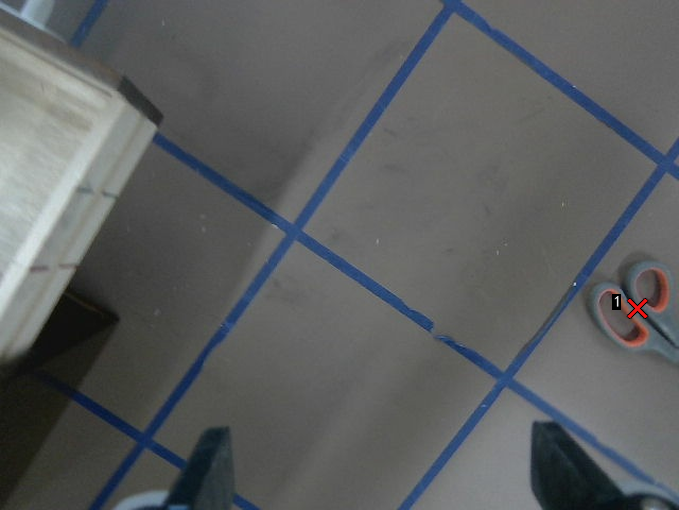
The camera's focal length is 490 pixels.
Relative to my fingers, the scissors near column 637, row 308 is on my right.
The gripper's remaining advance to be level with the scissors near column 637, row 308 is 11.2 in.
